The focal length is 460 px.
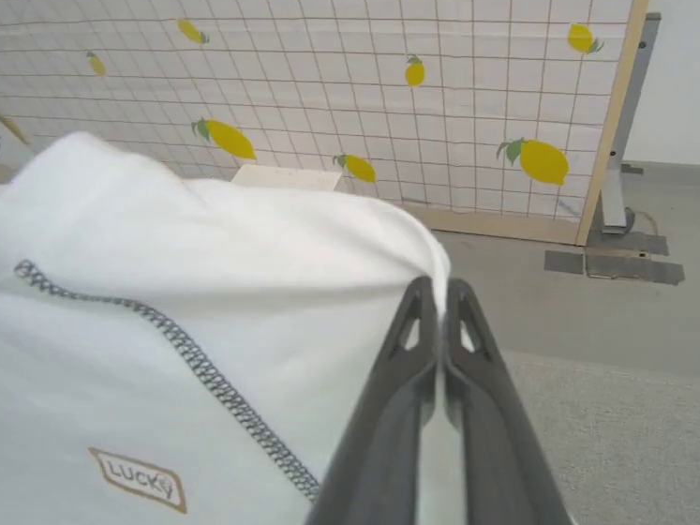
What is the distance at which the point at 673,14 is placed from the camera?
619mm

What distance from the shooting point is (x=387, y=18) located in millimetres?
616

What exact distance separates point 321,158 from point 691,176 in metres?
0.719

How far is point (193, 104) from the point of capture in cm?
86.9

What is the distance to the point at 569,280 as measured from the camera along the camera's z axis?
75.6 centimetres

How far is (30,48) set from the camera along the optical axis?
34.95 inches

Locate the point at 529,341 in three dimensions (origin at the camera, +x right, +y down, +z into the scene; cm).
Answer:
(27.8, 12.4, 68.6)

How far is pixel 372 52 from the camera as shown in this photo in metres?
0.665

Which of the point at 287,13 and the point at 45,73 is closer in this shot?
the point at 287,13

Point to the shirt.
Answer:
[59,352]

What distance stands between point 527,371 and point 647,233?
1.962 ft

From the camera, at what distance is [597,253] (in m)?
0.780

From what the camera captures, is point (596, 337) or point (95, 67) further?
point (95, 67)

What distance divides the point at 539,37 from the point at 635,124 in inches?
14.04

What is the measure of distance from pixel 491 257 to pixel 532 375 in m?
0.500

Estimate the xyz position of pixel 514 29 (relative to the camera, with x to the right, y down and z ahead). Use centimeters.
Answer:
(21.3, -30.3, 56.5)

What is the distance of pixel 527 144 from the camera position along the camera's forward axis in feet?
2.269

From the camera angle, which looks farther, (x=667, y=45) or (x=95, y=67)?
(x=95, y=67)
